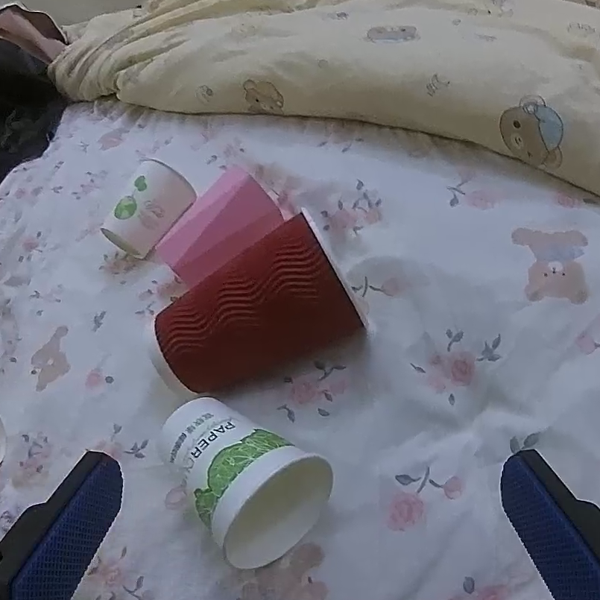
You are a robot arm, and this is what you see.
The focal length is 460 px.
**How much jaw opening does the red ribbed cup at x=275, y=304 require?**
6.9 cm.

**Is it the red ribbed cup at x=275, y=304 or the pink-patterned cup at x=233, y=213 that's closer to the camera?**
The red ribbed cup.

